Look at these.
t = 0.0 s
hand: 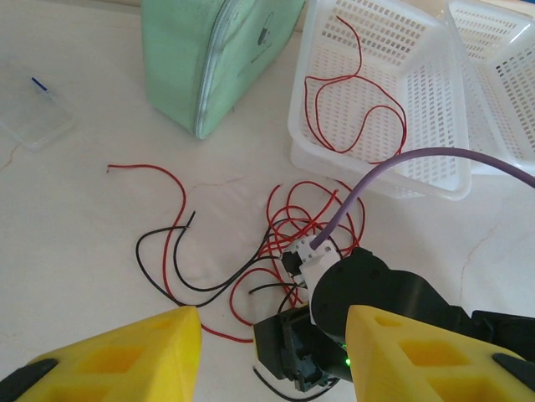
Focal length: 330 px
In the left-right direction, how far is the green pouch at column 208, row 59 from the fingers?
It's 59 mm left.
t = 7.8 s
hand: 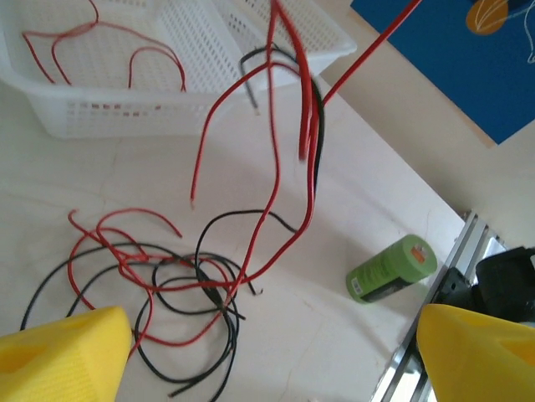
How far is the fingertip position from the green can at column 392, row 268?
Close to 312 mm.
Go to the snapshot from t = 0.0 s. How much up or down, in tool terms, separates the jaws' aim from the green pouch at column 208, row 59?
Move 58 mm up.
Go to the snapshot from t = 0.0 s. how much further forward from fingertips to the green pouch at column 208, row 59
I'd say 265 mm.
